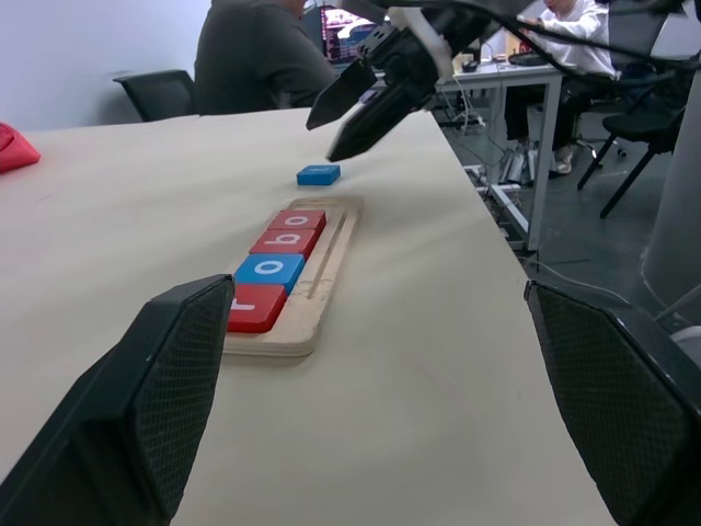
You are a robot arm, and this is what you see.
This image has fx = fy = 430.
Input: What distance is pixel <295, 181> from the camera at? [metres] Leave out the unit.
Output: 0.372
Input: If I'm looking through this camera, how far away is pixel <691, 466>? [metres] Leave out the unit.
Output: 0.056
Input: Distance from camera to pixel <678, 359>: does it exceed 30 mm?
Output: yes
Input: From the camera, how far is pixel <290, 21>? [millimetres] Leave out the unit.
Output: 932
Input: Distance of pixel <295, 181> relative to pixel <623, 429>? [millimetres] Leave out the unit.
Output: 333
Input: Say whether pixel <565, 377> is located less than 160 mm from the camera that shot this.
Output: yes
